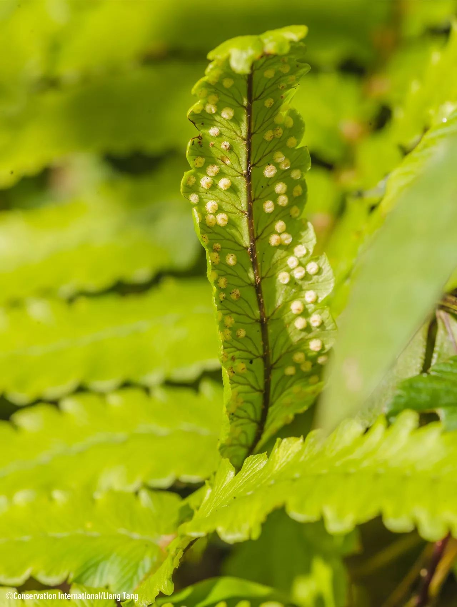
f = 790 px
The fern leaflet at pixel (258, 232) appears at a camera distance of 10 centimeters.
The range from the camera to the point at (237, 180) is 9 centimeters.
The dark brown midrib is at a depth of 10 centimeters.
distance from the dark brown midrib at pixel (256, 271) to the point at (237, 180) is roughly 1 centimeter
